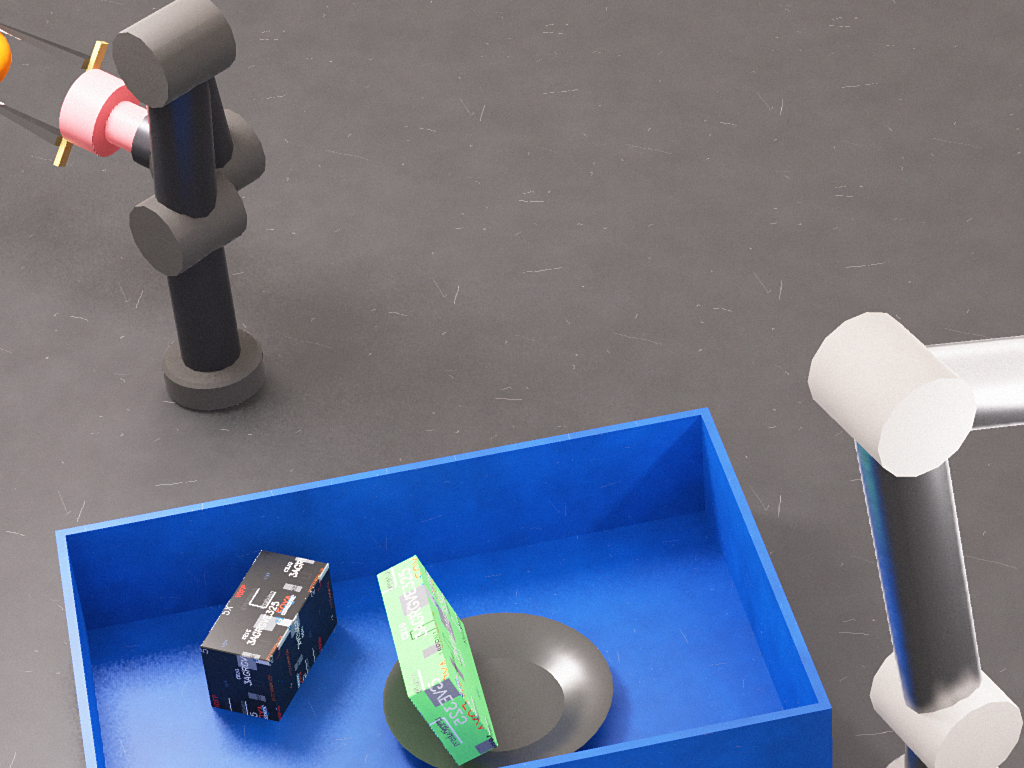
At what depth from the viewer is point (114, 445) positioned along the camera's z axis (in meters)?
2.964

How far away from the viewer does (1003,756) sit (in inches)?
95.10

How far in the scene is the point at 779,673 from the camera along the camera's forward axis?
2601 millimetres

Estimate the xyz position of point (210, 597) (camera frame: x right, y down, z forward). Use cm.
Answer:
(-27.6, 19.6, 276.2)

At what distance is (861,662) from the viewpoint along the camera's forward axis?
104.52 inches

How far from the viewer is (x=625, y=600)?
8.971 feet

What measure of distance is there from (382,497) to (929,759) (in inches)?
23.61

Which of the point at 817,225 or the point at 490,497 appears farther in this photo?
the point at 817,225

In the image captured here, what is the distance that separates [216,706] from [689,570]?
0.449m

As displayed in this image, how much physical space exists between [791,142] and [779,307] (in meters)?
0.293

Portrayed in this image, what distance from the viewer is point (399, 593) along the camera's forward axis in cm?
259.8

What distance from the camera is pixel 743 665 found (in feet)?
8.722

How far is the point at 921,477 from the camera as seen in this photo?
7.218ft

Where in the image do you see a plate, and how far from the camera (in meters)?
(521,689), 2.650 meters

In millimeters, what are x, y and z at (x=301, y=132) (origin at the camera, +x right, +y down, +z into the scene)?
(-235, -281, 3368)

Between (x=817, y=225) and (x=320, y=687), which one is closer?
(x=320, y=687)

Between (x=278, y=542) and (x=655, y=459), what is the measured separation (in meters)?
0.353

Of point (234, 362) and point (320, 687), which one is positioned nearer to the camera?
point (320, 687)
